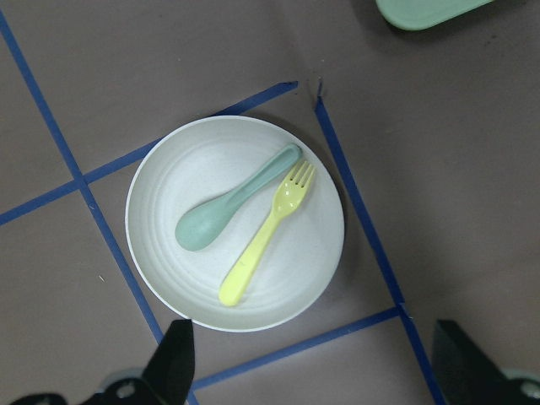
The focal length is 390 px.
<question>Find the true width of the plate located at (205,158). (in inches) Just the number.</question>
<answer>7.9</answer>
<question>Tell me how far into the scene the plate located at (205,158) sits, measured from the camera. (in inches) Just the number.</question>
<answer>14.0</answer>
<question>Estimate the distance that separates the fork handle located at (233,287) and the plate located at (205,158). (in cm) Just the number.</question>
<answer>12.3</answer>
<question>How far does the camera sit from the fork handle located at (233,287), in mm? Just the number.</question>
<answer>367</answer>
